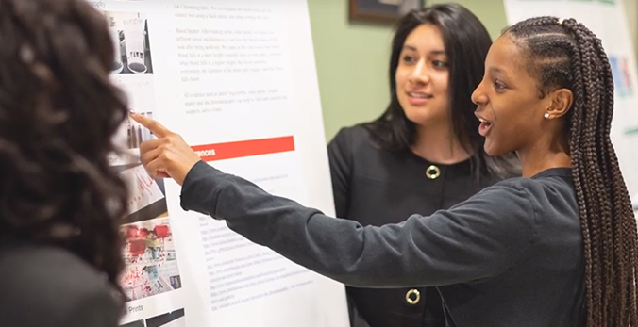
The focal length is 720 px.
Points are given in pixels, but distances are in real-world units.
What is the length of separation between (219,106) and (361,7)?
0.99m

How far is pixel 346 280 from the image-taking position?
121cm

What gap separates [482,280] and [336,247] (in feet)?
0.87

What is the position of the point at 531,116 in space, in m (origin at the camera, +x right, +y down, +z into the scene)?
(0.37, -0.08, 1.28)

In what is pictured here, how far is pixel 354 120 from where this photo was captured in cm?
248

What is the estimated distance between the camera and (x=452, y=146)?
1887 mm

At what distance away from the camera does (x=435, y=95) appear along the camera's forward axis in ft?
6.09

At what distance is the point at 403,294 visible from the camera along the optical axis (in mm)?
1815

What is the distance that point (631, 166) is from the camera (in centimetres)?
286

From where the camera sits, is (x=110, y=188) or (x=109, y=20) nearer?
(x=110, y=188)

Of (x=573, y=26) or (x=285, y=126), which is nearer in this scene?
(x=573, y=26)

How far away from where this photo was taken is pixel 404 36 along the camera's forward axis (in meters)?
1.95

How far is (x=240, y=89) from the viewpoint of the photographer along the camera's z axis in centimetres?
167

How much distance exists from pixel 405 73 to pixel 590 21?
136 cm

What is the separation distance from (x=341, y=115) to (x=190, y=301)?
3.57 feet

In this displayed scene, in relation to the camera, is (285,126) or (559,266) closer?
(559,266)

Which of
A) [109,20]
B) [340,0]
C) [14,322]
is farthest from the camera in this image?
[340,0]

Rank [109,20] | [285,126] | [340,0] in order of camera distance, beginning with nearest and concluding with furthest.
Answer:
[109,20] → [285,126] → [340,0]

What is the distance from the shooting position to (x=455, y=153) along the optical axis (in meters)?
1.88

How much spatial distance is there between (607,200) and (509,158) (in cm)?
60

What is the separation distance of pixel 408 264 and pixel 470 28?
884mm

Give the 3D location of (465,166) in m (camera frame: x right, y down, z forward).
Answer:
(0.38, 0.01, 1.86)

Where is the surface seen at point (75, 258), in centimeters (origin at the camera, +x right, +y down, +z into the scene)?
(-24, 9, 70)
